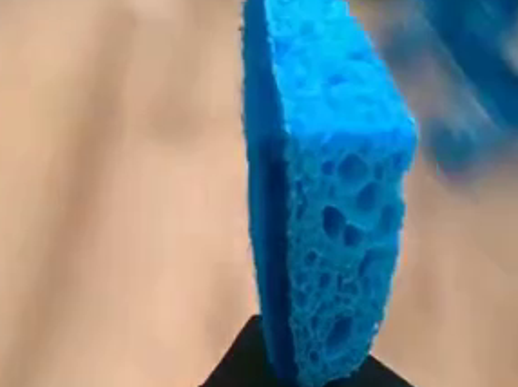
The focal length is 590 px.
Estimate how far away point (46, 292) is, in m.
0.431
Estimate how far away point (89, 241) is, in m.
0.458
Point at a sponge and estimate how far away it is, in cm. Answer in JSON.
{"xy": [325, 169], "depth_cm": 6.4}
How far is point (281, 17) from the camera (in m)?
0.083
